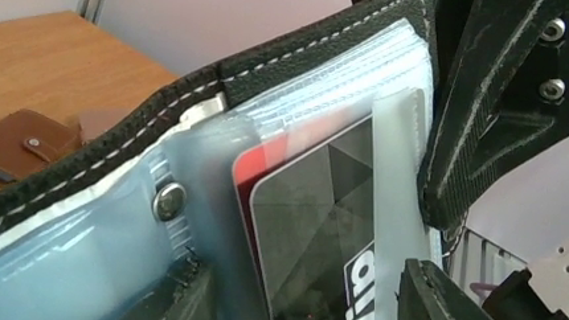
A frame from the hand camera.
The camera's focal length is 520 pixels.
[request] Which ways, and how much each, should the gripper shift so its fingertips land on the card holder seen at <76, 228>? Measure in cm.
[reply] Left by 3.1 centimetres, up by 2.7 centimetres, back by 1.6 centimetres
